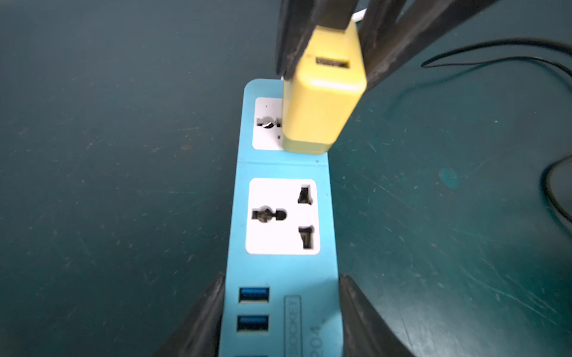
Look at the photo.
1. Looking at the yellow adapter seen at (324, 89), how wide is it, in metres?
Best guess: 0.025 m.
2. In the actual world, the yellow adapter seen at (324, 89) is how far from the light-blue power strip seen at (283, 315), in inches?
It's about 3.2 in.
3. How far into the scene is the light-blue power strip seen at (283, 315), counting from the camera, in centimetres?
The light-blue power strip seen at (283, 315) sits about 7.9 cm away.
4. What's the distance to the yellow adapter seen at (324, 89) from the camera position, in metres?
About 0.068 m.
